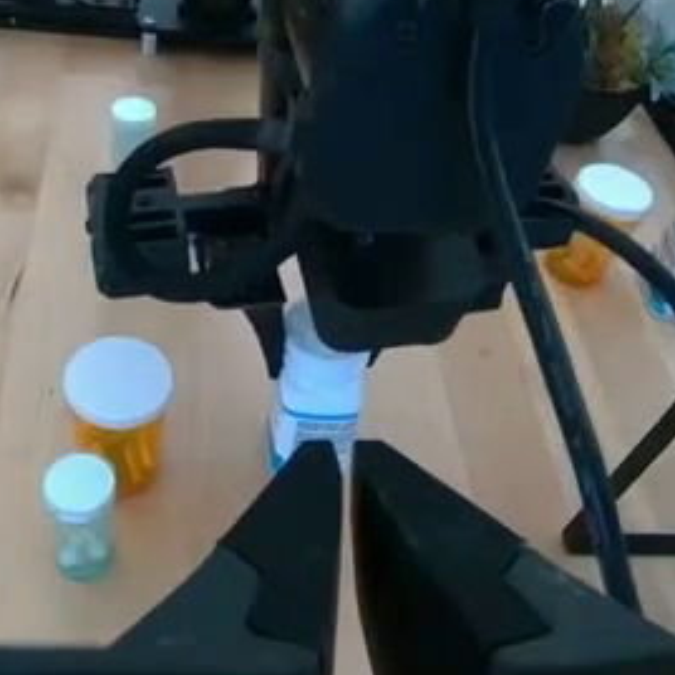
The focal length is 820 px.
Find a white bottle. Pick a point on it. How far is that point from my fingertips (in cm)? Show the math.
Where the fingertips would meet: pixel (336, 487), depth ≈ 10.9 cm
White bottle: pixel (321, 376), depth ≈ 33.9 cm
Forward = object depth - fingertip depth = 33.9 - 10.9 = 23.0 cm
Right of the fingertips ≈ 1.6 cm
Down from the fingertips ≈ -0.7 cm
Straight-line distance = √(forward² + right² + down²) = √(23.0² + 1.6² + (-0.7)²) = 23.1 cm
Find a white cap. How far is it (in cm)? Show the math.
Location: (119, 374)
Edges: (64, 384), (172, 384)
Apparent span = 172 - 64 = 108 px
Actual span ≈ 4.5 cm
Distance from the camera = focal length · actual span / apparent span = 820 · 4.5 / 108 = 34.2 cm
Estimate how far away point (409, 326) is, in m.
0.252
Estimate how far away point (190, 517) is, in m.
0.377
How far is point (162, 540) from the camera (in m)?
0.368
